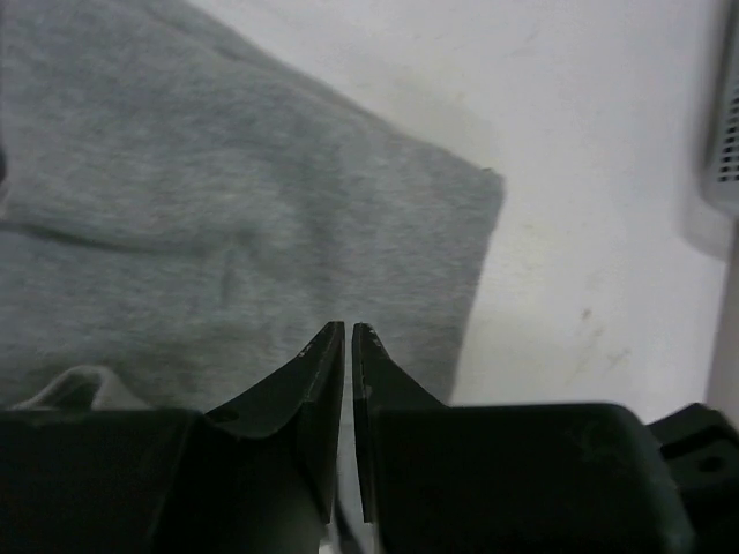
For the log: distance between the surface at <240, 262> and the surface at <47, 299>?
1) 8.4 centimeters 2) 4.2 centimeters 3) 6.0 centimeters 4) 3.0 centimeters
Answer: 3
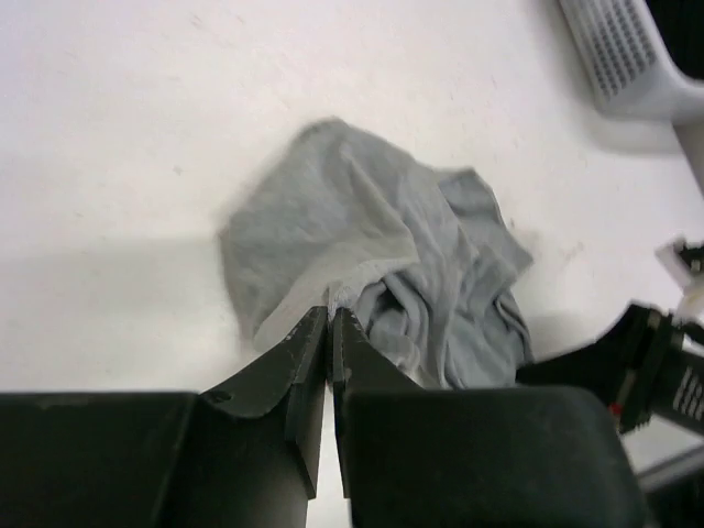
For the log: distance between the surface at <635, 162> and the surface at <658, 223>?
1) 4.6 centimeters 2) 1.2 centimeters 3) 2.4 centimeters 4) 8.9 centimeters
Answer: 4
